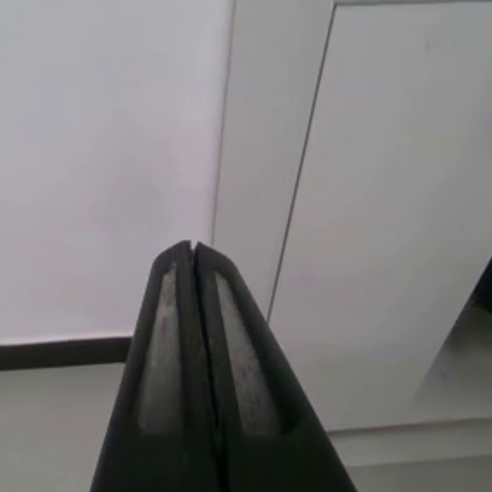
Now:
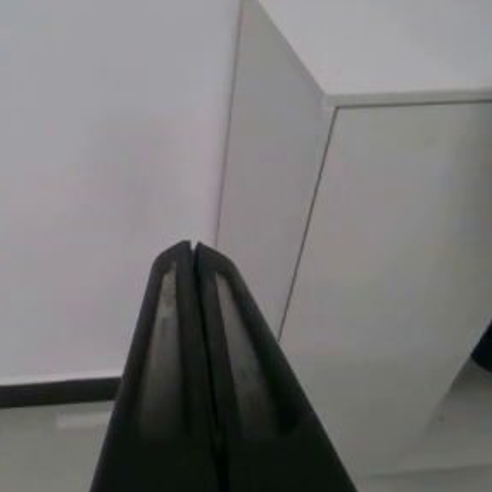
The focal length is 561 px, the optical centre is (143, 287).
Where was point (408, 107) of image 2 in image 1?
[410, 4]
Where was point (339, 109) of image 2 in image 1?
[338, 6]
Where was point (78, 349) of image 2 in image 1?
[80, 307]
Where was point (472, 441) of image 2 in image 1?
[476, 394]
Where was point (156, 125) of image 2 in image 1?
[157, 65]
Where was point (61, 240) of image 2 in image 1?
[62, 189]
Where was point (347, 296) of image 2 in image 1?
[351, 218]
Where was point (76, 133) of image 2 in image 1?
[78, 74]
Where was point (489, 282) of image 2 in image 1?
out of view
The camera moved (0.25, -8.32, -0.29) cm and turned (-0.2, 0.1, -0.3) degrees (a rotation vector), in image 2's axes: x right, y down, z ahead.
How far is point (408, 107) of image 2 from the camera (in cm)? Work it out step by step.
Same point in image 1: (410, 4)
Lens distortion: too large to triangulate
Estimated depth ≈ 44.4 cm
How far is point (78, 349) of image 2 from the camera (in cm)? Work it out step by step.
Same point in image 1: (80, 307)
Lens distortion: small
Without the rotation = (80, 307) rotated by (0.2, -0.1, 0.3) degrees = (79, 305)
Shift in y = 305 - 349 = -44 px
Pixels from centre = 305 - 287 = 18 px
Depth = (focal length · move down - pixels from centre · move ahead) / shift = (561 · (-8.32) - 18 · (-0.29)) / (-44) = (-4667.52 - (-5.22)) / (-44) = -4662.3 / (-44) = 106.0 cm
